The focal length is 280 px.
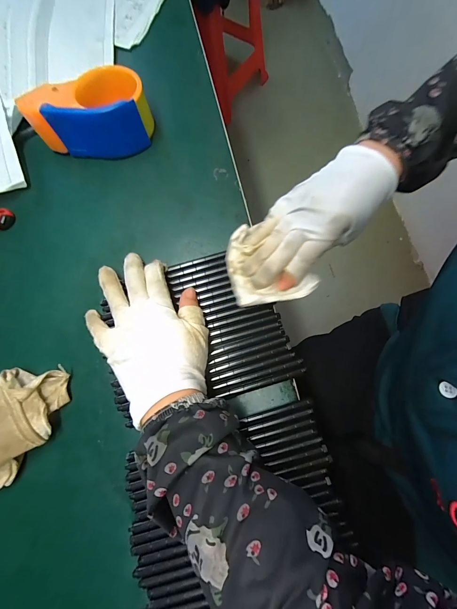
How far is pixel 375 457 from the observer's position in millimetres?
353

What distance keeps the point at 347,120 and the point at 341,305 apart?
0.892 m

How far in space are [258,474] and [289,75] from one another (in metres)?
1.629

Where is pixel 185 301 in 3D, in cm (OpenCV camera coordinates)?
(-4.1, -0.2, 26.6)

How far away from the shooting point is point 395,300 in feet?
3.362

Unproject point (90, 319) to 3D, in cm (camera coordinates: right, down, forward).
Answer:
(-14.3, 1.5, 28.8)

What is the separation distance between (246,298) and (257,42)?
4.853 feet

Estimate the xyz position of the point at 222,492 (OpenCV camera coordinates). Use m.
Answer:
(-0.004, 0.114, 0.168)

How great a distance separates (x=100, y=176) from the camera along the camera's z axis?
34.3 cm

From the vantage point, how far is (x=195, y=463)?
0.180 meters

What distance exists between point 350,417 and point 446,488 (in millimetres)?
226

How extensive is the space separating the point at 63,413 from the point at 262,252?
0.253m

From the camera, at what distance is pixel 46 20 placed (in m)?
0.399

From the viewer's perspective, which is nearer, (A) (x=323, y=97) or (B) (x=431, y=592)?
(B) (x=431, y=592)

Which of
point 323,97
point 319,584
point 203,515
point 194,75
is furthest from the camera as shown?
point 323,97

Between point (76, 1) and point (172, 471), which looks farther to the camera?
point (76, 1)

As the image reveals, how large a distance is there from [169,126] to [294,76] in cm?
129.0

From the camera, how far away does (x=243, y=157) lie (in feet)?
4.131

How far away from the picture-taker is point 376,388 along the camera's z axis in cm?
39.0

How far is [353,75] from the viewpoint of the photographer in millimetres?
1274

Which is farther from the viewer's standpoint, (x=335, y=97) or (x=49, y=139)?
(x=335, y=97)

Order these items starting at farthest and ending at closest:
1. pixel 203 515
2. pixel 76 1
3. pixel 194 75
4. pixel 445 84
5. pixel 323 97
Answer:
1. pixel 323 97
2. pixel 76 1
3. pixel 194 75
4. pixel 445 84
5. pixel 203 515

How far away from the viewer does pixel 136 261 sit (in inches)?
11.53
